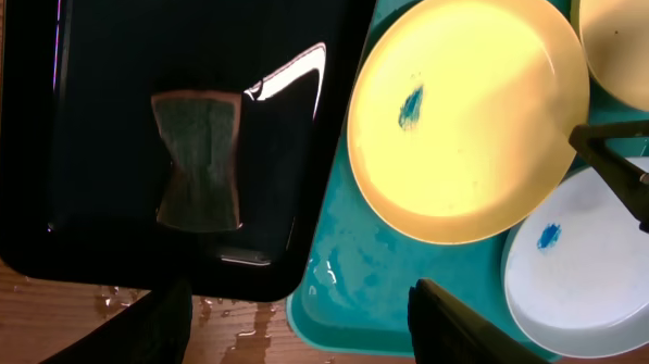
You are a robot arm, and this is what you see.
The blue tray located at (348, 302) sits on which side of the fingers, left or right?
Right
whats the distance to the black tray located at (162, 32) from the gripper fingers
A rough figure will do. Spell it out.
Twenty centimetres
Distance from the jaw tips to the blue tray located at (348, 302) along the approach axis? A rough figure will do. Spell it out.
Fifteen centimetres
